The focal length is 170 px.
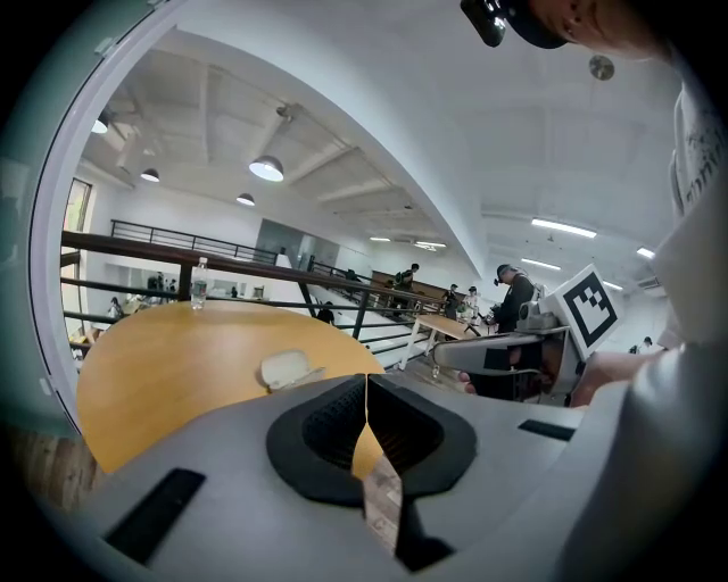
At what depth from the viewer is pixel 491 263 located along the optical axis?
530.7 centimetres

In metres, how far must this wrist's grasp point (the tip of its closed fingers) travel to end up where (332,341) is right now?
0.70

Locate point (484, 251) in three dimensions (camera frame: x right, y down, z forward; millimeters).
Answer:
(3994, -1258, 5019)

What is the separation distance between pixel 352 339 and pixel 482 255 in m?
5.93

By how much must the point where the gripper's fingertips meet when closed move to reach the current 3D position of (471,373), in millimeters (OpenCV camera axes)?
(106, 37, 45)

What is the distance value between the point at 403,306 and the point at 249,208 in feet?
20.06

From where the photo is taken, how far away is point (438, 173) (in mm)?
1986

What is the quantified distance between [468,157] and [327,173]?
3.58 meters

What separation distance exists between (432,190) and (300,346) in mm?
2248

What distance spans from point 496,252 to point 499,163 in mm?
4014

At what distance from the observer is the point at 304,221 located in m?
6.26

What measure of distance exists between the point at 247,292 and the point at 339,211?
467.2cm

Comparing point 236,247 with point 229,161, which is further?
point 236,247

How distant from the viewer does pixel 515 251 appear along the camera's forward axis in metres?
4.78

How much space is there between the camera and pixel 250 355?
47.0 centimetres

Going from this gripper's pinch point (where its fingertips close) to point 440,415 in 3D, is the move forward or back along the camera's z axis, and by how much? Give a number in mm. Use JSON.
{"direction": "back", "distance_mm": 53}

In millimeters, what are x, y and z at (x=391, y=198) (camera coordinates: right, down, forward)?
(798, -2691, 4691)

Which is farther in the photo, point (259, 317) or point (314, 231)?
point (314, 231)

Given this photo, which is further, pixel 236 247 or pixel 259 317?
pixel 236 247

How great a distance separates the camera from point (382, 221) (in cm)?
624.6

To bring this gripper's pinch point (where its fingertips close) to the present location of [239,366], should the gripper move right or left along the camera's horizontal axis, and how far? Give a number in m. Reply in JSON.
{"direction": "left", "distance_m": 0.364}

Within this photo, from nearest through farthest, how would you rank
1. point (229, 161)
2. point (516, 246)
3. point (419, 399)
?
point (419, 399), point (229, 161), point (516, 246)

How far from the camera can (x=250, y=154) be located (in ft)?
11.11

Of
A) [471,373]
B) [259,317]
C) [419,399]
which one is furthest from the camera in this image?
[259,317]

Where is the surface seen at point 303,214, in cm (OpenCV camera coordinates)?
(-238.7, -291.0, 613.0)

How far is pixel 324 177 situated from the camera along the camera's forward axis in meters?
4.52

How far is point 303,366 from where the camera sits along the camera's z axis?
0.47m
